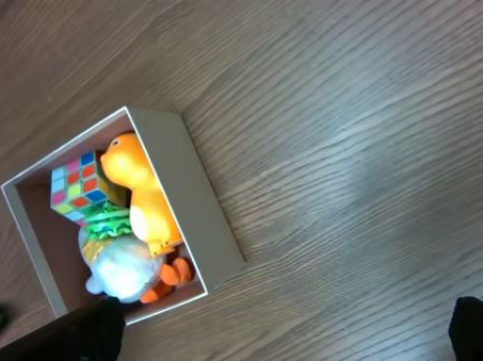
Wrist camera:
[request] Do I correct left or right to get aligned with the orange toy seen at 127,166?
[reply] Left
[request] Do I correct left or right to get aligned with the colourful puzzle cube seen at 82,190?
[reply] Left
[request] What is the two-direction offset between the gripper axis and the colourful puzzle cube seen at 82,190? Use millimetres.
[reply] Left: 214 millimetres / down: 80 millimetres
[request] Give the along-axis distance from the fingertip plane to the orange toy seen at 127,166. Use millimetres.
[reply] 265 millimetres
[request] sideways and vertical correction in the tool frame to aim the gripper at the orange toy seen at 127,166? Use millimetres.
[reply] Left: 163 millimetres / down: 56 millimetres
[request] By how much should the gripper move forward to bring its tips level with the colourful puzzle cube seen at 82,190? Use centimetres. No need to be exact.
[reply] 26 centimetres
